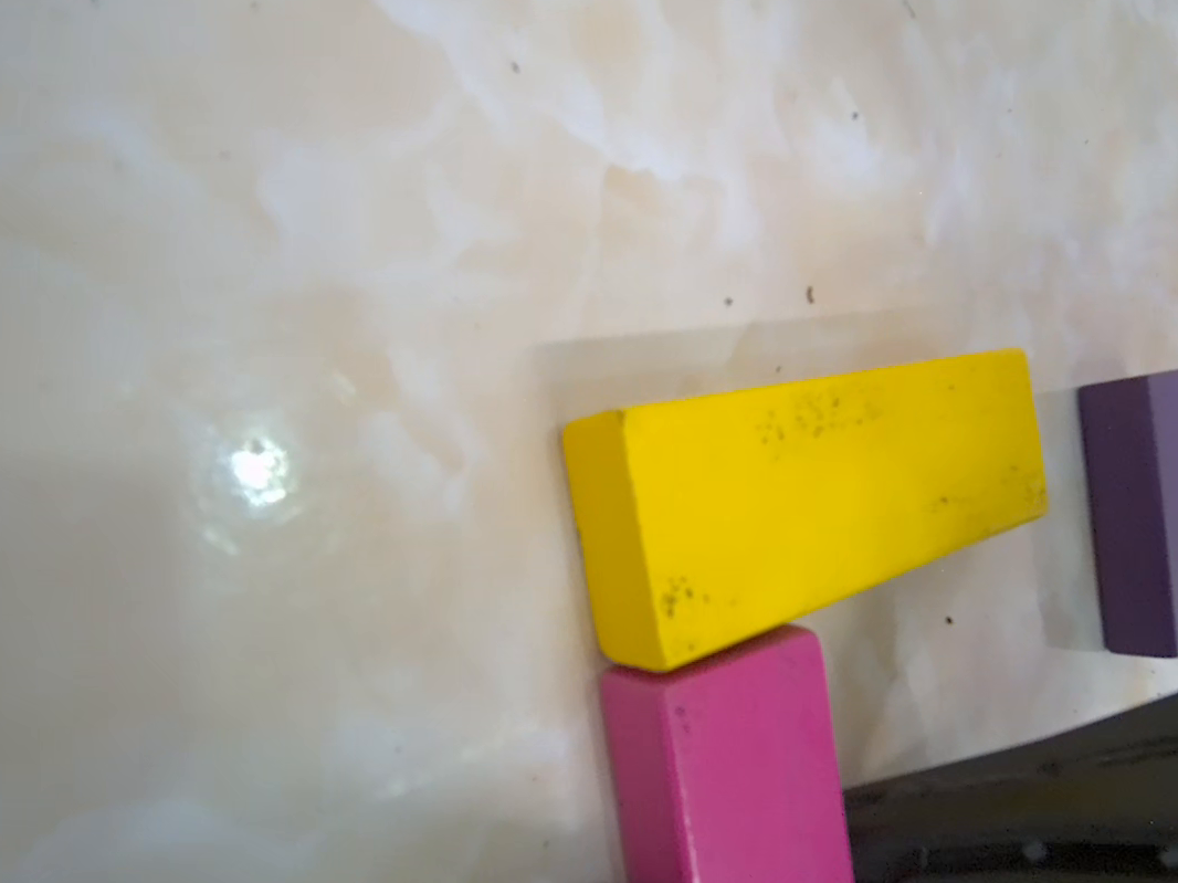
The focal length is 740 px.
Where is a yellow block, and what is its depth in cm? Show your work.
Pixel: (753, 503)
Endpoints: (791, 384), (830, 602)
Apparent span = sqrt((830 - 791)^2 + (602 - 384)^2) = 221 px
True span: about 2.8 cm
Depth = focal length * true span / apparent span = 740 * 2.8 / 221 = 9.4 cm
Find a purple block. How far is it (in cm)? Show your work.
Pixel: (1143, 443)
Endpoints: (1136, 377), (1165, 657)
Apparent span = sqrt((1165 - 1136)^2 + (657 - 377)^2) = 281 px
True span: about 6.0 cm
Depth = focal length * true span / apparent span = 740 * 6.0 / 281 = 15.8 cm
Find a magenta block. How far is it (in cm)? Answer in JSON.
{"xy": [723, 752], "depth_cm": 9.0}
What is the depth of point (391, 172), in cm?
8.5
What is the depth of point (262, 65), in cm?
7.8
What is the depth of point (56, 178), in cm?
6.8
